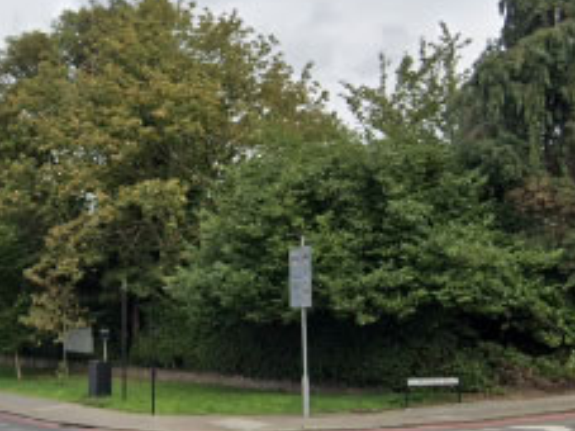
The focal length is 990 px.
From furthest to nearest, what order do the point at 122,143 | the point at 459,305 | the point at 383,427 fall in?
the point at 122,143 > the point at 459,305 > the point at 383,427

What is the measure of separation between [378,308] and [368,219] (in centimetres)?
249

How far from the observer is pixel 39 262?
36725 millimetres

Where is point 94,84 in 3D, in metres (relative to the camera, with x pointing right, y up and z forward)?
(-6.99, 4.72, 35.62)

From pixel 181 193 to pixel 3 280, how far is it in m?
10.6

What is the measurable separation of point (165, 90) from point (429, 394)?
45.8ft

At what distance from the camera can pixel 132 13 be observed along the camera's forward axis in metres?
37.8

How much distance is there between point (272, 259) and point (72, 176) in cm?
1090

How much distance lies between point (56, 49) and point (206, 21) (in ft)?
34.4

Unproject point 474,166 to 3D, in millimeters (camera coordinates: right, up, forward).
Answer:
(5185, 1366, 28334)

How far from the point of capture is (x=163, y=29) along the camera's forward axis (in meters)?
36.8

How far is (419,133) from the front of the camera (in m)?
30.1

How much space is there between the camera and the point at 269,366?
30.6m

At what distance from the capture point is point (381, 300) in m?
25.0

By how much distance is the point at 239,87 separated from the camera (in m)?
36.8

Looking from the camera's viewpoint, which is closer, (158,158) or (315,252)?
(315,252)

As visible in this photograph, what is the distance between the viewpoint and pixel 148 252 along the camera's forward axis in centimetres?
3593

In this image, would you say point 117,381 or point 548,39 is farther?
point 117,381

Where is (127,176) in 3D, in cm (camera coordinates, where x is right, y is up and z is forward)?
(-582, 142, 3569)

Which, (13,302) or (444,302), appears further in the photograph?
(13,302)

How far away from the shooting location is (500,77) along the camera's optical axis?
2715 centimetres

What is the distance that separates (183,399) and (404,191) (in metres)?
8.62

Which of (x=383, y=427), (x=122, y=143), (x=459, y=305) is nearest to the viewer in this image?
(x=383, y=427)
